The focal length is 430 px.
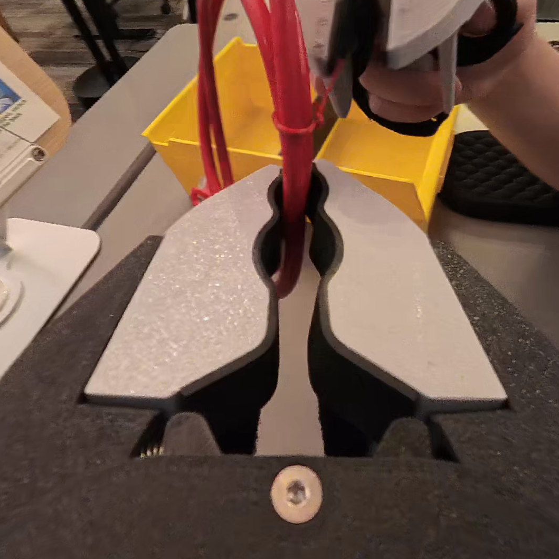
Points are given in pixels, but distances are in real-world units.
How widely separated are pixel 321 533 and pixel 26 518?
3.3 centimetres

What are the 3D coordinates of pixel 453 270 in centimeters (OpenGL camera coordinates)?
(3.6, 0.3, -8.7)

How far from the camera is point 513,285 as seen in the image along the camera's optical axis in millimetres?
375

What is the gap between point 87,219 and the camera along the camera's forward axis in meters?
0.523

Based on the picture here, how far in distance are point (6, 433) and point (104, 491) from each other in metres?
0.020

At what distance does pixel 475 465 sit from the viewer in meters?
0.061

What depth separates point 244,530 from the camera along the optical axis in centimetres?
5.3

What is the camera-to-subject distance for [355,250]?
0.299 feet

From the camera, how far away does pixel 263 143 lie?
54.0 centimetres

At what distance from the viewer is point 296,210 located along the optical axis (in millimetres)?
114

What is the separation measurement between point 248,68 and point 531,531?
58.7 cm

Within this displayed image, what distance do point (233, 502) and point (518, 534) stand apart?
0.032m

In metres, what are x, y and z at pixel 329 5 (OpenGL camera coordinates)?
(0.014, 0.078, -0.106)

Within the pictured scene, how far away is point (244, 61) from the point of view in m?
0.530

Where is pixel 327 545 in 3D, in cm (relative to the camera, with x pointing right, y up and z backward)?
(0.5, -2.7, -5.2)

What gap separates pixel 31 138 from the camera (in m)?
0.374
